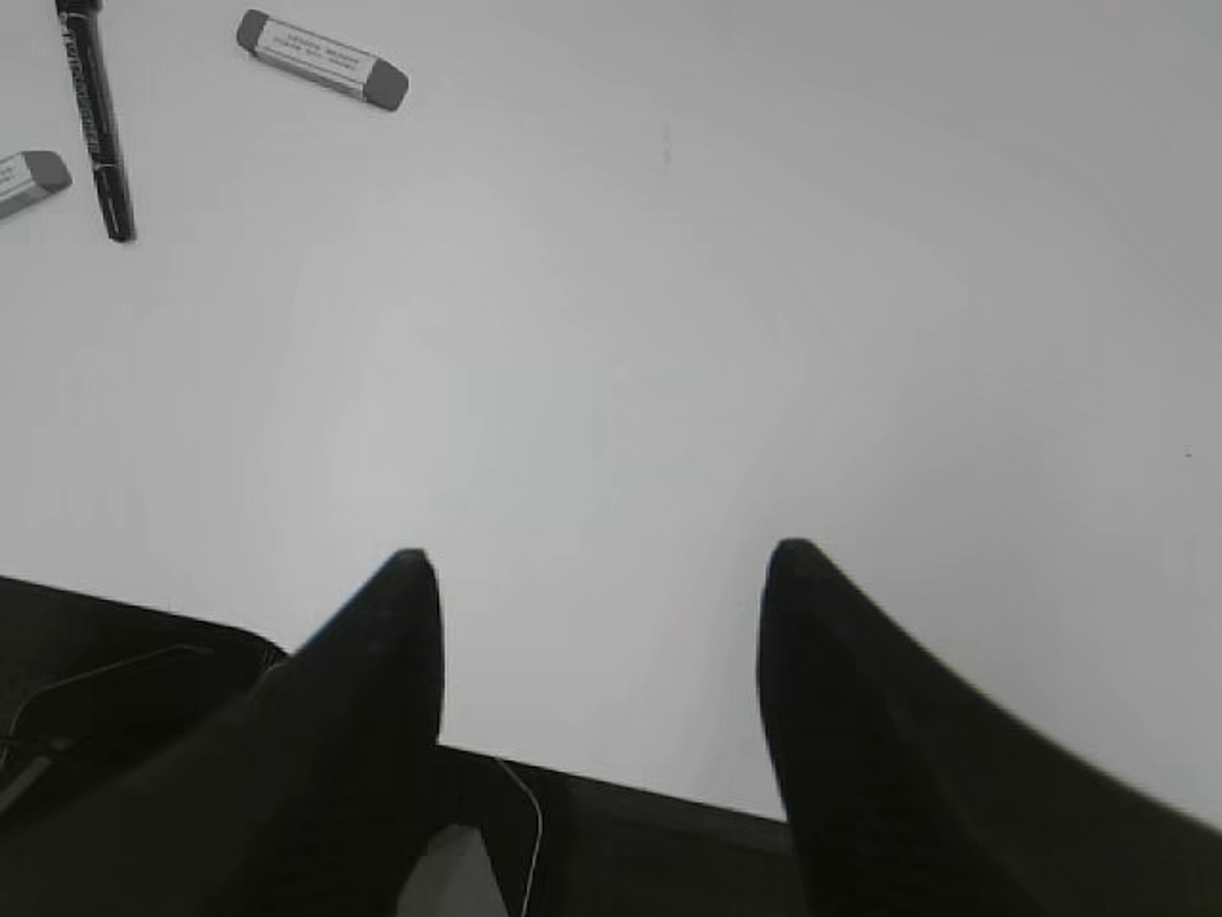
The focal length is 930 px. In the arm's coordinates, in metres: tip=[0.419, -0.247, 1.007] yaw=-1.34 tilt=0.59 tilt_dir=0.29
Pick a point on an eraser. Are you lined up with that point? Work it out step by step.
Eraser: pixel (31, 176)
Spot straight below the gripper: (621, 592)
Gap right in the picture ~ -0.218 m
Gap up in the picture ~ 0.156 m
Picture right, in the arm's axes = (cos(yaw), sin(yaw)) = (cos(-1.34), sin(-1.34)) = (0.229, -0.973)
Picture up, in the arm's axes = (-sin(yaw), cos(yaw)) = (0.973, 0.229)
Move = gap right * picture right + gap up * picture up = -0.218 * (0.229, -0.973) + 0.156 * (0.973, 0.229) = (0.102, 0.248) m
Target = tip + move = (0.419, -0.247) + (0.102, 0.248) = (0.521, 0.001) m
Distance to move = sqrt(0.102**2 + 0.248**2) = 0.268 m
Lined up (within 0.02 m)? 0.268 >= 0.02, so no
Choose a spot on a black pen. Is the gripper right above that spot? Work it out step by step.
Black pen: pixel (104, 148)
Spot straight below the gripper: (621, 592)
Gap right in the picture ~ -0.194 m
Gap up in the picture ~ 0.169 m
Picture right, in the arm's axes = (cos(yaw), sin(yaw)) = (cos(-1.34), sin(-1.34)) = (0.229, -0.973)
Picture up, in the arm's axes = (-sin(yaw), cos(yaw)) = (0.973, 0.229)
Move = gap right * picture right + gap up * picture up = -0.194 * (0.229, -0.973) + 0.169 * (0.973, 0.229) = (0.120, 0.227) m
Target = tip + move = (0.419, -0.247) + (0.120, 0.227) = (0.539, -0.020) m
Distance to move = sqrt(0.120**2 + 0.227**2) = 0.257 m
Lined up (within 0.02 m)? 0.257 >= 0.02, so no
